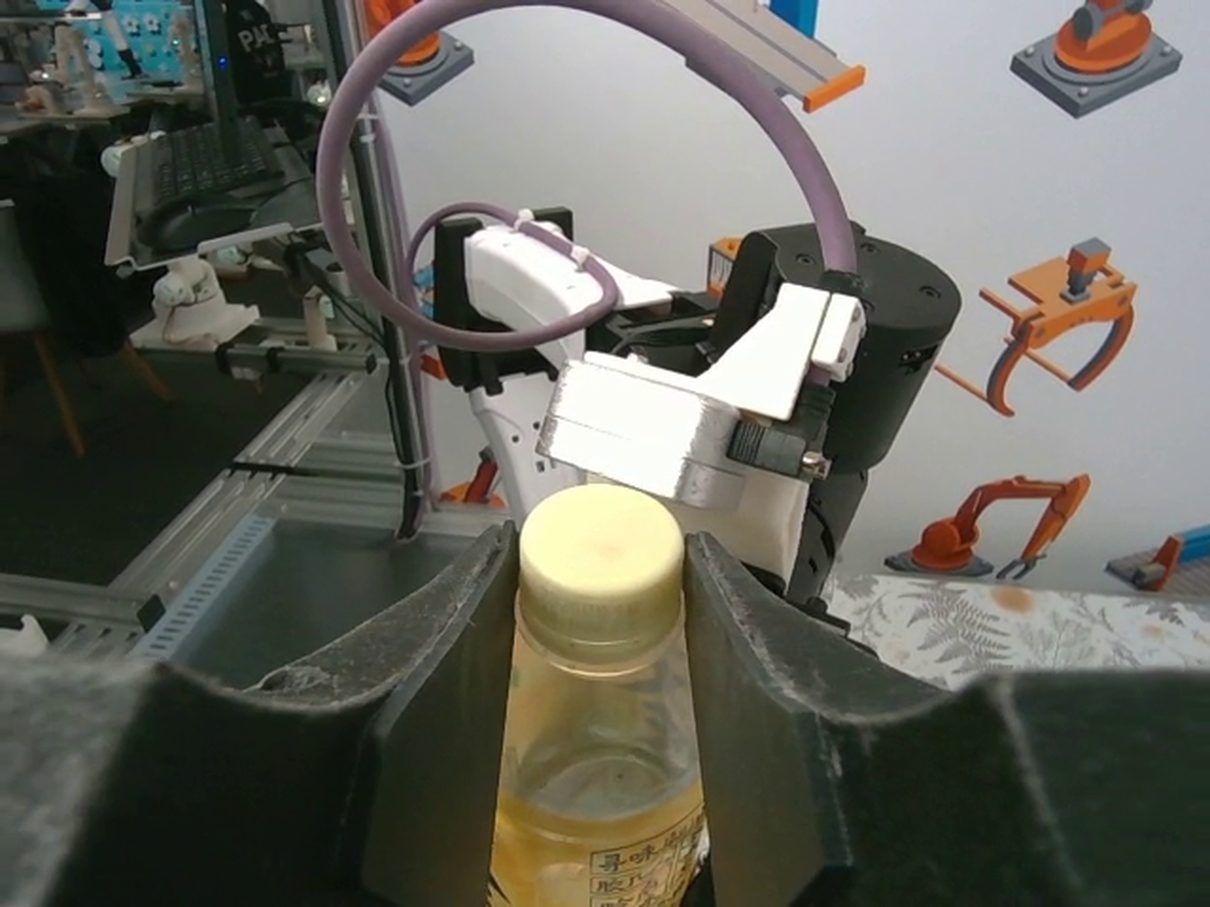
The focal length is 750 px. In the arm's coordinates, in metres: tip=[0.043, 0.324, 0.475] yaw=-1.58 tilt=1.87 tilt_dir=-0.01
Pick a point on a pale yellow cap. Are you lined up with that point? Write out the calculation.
Pale yellow cap: at (602, 548)
Going straight down, the gripper lands at: (600, 546)
Offset right in the image ≈ 0.001 m
Offset up in the image ≈ -0.015 m
Image right, in the arm's axes = (cos(yaw), sin(yaw)) = (cos(-1.58), sin(-1.58)) = (-0.009, -1.000)
Image up, in the arm's axes = (-sin(yaw), cos(yaw)) = (1.000, -0.009)
Move = offset right * image right + offset up * image up = 0.001 * (-0.009, -1.000) + (-0.015) * (1.000, -0.009) = (-0.015, -0.001) m
New position = tip + move = (0.043, 0.324) + (-0.015, -0.001) = (0.028, 0.323) m
Distance to move = sqrt((-0.015)^2 + (-0.001)^2) = 0.015 m
Lined up (within 0.02 m)? 0.015 < 0.02, so yes
